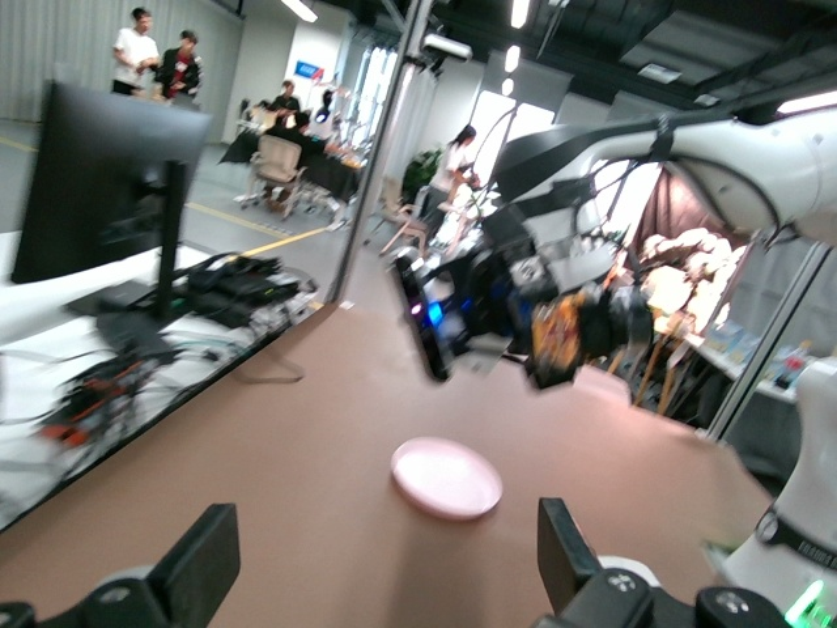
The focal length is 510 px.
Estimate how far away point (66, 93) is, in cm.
72.3
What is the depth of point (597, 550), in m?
0.811
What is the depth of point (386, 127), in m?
1.318
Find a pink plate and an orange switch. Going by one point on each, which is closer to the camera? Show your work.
Pink plate: at (447, 478), depth ≈ 84.6 cm
Orange switch: at (561, 338), depth ≈ 48.1 cm
Comparison: 48.1 < 84.6
Closer to the camera: orange switch
